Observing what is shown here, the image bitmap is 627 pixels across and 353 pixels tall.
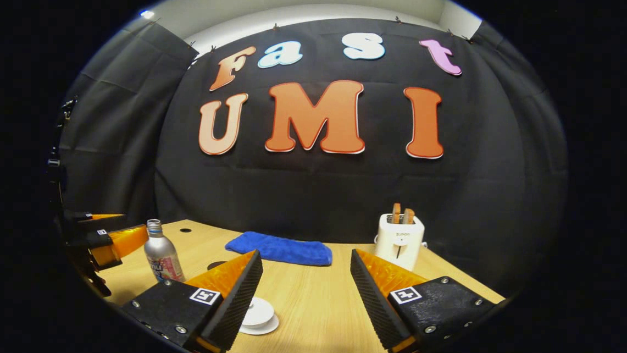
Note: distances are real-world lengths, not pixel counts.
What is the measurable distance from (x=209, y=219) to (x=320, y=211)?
52.2 cm

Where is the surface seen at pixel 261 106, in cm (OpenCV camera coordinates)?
(-20.4, -31.6, 63.2)

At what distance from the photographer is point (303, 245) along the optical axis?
56.8cm

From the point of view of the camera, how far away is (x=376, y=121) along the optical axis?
0.527 meters

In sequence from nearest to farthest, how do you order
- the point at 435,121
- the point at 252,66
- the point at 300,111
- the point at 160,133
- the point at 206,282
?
the point at 206,282, the point at 435,121, the point at 300,111, the point at 252,66, the point at 160,133

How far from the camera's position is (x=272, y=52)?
2.107 feet

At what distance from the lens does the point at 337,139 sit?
1.864 feet

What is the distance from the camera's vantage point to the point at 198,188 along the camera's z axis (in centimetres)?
70.6

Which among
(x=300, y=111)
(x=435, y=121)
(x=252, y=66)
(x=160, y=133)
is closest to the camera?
(x=435, y=121)

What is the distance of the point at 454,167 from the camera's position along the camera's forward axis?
1.488ft

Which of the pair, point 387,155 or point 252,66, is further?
point 252,66

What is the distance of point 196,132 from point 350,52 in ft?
2.718

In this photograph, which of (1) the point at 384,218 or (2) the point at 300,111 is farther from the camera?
(2) the point at 300,111

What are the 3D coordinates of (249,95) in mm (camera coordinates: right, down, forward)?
(-275, -400, 651)

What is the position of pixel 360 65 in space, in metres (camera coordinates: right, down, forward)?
(0.186, -0.476, 0.528)

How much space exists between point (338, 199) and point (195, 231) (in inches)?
24.04

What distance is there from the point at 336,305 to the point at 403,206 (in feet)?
1.368

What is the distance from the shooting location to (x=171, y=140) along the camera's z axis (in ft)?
2.450

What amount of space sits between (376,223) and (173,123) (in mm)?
1211

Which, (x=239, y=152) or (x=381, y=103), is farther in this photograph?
(x=239, y=152)

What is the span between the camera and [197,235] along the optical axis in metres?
0.557

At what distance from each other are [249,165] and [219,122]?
0.291 metres

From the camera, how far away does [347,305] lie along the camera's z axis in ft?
0.853
